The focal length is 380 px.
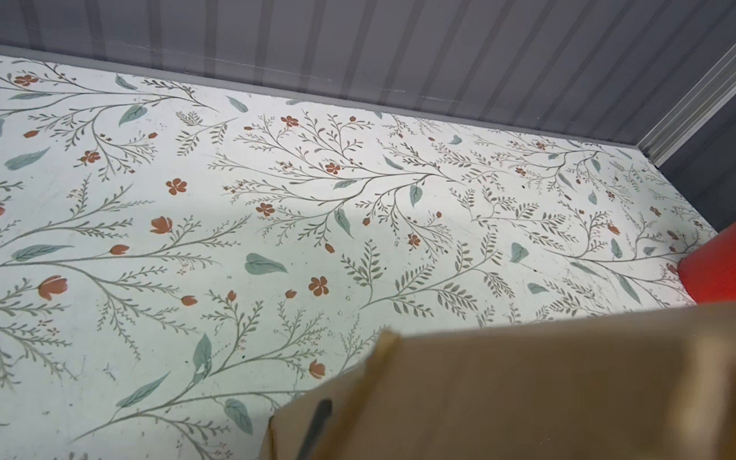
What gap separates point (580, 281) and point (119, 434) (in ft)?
1.330

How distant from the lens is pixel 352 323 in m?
0.289

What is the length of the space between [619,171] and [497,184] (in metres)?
0.262

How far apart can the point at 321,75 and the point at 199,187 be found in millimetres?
236

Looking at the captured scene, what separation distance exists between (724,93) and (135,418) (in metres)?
0.866

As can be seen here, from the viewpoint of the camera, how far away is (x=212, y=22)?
400mm

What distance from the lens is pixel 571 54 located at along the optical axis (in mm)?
538

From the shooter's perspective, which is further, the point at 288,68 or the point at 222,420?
the point at 288,68

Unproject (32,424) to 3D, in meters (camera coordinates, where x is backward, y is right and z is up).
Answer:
(-0.195, -0.172, -0.092)

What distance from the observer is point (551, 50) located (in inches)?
20.70

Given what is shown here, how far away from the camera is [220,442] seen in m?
0.218

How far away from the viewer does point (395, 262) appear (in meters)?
0.339

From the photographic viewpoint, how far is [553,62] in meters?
0.542

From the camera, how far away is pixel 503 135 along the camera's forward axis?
0.544 metres

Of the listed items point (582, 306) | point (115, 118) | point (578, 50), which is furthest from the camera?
point (578, 50)

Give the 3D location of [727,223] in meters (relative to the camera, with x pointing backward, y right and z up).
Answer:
(-0.628, 0.569, 0.012)

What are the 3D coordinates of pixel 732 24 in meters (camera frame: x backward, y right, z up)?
(-0.561, 0.533, 0.283)

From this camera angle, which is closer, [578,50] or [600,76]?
[578,50]

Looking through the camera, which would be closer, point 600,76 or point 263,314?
point 263,314

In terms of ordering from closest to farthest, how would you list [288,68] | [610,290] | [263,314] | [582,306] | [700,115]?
1. [263,314]
2. [582,306]
3. [610,290]
4. [288,68]
5. [700,115]

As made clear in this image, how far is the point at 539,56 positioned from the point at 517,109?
0.082 m

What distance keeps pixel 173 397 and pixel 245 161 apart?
19.9 centimetres

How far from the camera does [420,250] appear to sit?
0.357 metres
